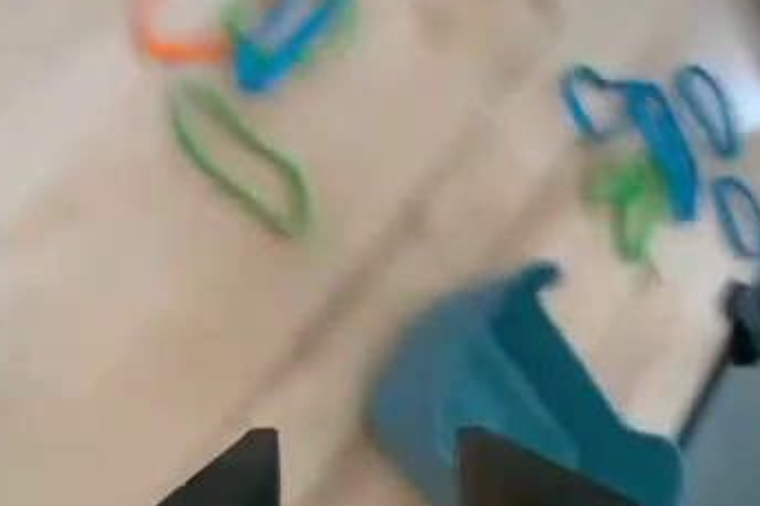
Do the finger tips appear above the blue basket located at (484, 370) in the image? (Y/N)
N.
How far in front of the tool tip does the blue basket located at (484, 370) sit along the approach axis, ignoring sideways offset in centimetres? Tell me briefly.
Still 23.7 cm.
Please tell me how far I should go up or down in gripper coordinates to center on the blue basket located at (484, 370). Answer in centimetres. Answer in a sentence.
Shift 8.0 cm down.
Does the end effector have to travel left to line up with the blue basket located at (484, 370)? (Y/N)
N
